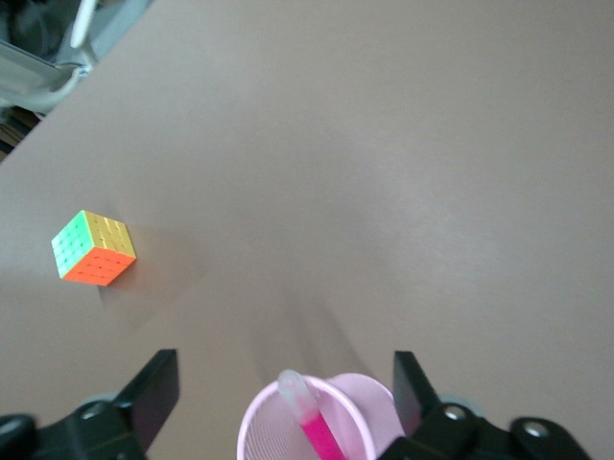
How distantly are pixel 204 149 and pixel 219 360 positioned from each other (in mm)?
247

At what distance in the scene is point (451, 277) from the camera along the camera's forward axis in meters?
0.29

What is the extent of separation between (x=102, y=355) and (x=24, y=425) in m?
0.39

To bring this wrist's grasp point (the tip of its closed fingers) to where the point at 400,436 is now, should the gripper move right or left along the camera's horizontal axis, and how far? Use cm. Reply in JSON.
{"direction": "right", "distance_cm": 3.2}

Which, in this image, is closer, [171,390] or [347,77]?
[171,390]

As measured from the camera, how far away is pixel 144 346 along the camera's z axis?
41.1 cm

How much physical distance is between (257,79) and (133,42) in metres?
0.28

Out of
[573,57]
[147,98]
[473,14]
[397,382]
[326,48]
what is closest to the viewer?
[397,382]

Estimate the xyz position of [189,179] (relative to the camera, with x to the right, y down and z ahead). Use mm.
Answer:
(-145, -66, 447)

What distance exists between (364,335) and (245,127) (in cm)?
26.8

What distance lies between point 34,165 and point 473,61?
2.220 ft

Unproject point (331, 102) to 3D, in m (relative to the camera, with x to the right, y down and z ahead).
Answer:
(0.023, -0.137, 0.385)

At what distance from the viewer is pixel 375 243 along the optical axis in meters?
0.32

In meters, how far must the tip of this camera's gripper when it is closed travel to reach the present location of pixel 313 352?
0.17

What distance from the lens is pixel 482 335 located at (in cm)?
27.0

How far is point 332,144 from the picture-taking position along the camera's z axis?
37.1 cm

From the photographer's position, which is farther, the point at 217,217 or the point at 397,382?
the point at 217,217

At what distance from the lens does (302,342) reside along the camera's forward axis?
0.33 metres

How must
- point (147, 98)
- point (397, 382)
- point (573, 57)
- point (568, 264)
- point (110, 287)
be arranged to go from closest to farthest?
point (397, 382)
point (568, 264)
point (573, 57)
point (110, 287)
point (147, 98)

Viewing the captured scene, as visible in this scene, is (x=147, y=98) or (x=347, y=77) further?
(x=147, y=98)

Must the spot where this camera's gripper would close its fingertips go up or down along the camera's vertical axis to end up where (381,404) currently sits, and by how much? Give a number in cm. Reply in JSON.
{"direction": "down", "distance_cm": 6.5}

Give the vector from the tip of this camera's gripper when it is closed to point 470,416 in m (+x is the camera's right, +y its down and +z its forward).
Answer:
(0.055, -0.011, -0.061)

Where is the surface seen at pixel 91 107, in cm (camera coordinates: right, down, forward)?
(-34.7, -20.1, 58.7)

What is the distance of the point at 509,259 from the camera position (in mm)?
275

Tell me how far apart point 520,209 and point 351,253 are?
0.14 m

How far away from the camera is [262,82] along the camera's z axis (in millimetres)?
436

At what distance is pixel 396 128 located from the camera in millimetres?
344
